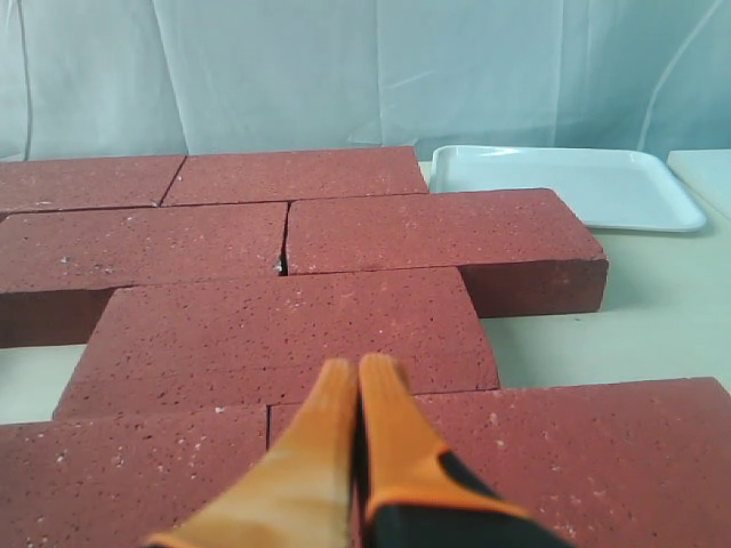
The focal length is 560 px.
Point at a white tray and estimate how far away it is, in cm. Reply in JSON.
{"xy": [572, 182], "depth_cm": 63.9}
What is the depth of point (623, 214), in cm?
56.7
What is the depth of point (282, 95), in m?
0.697
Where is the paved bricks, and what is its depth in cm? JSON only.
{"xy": [286, 331], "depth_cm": 34.3}
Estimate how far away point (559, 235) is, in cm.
43.3
